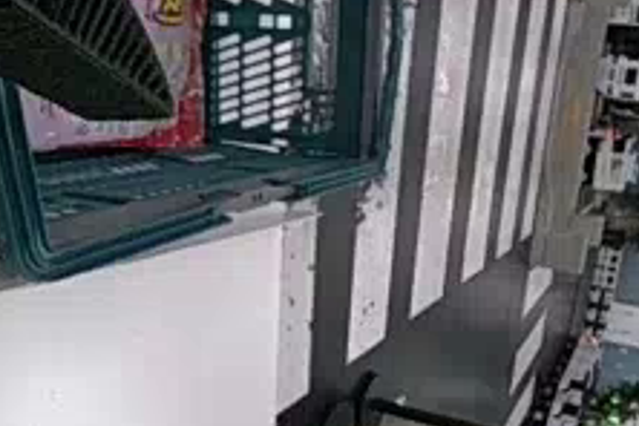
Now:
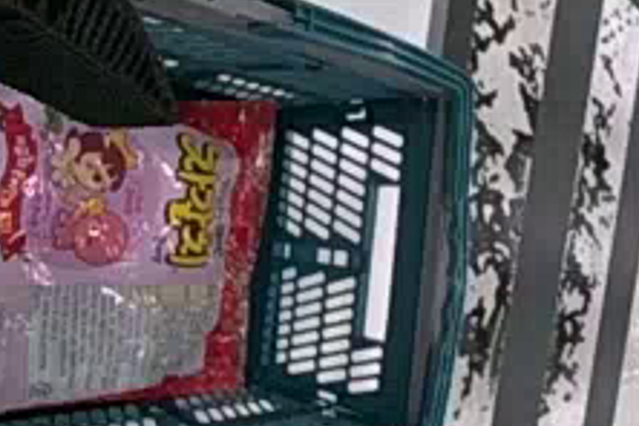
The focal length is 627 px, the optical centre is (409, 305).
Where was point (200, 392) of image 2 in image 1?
[175, 145]
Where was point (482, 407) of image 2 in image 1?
[306, 215]
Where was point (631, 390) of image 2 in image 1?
[433, 196]
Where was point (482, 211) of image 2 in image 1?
hidden
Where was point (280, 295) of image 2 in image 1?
[224, 60]
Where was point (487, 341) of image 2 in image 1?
hidden
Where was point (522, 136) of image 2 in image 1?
out of view
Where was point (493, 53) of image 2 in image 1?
out of view
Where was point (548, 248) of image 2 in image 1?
hidden
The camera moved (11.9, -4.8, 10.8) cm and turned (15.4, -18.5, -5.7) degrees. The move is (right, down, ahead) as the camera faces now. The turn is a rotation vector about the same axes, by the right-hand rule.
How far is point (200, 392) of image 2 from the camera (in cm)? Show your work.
In image 1: (175, 145)
Lens distortion: small
Corrected for the turn = (175, 145) rotated by (-15.4, 18.5, 5.7) degrees = (399, 312)
Disparity in x = 399 - 200 = 199 px
Pixels from centre = 399 - 409 = -10 px
Depth = (focal length * move right - pixels from centre * move ahead) / disparity = (627 * 11.9 - (-10) * 10.8) / 199 = (7461.3 - (-108)) / 199 = 7569.3 / 199 = 38.0 cm
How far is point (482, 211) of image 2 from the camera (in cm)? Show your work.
In image 1: hidden, so can't triangulate
Estimated depth ≈ 189.9 cm
